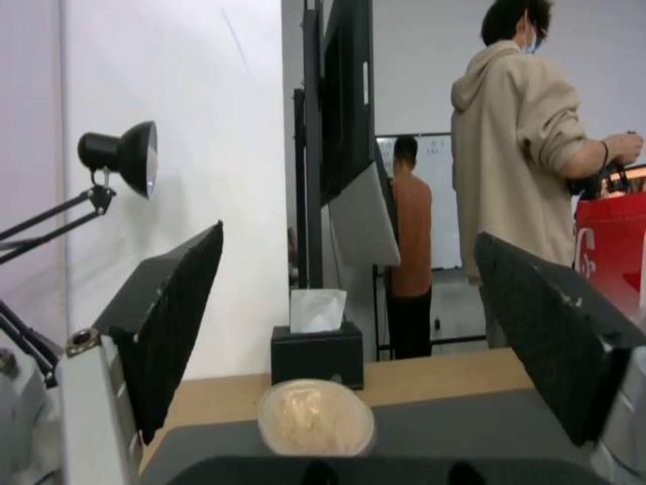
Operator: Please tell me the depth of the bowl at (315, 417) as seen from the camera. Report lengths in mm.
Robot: Roughly 511mm.
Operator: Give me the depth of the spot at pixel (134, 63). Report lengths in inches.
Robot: Roughly 32in.
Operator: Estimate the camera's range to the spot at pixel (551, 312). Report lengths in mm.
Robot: Roughly 88mm.
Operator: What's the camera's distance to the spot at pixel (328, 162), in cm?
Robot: Roughly 113cm.
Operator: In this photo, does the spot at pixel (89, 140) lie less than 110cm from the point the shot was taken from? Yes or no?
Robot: Yes.
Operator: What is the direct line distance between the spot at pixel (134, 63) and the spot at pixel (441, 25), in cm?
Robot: Roughly 309cm.
